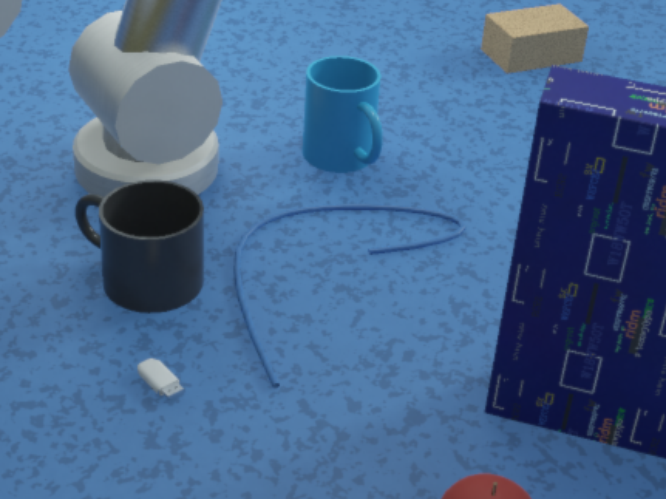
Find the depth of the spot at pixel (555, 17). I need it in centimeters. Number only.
139.0

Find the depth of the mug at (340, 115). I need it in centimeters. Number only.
114.4

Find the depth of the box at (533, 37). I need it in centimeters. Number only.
135.5

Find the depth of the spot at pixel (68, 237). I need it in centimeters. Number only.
107.5

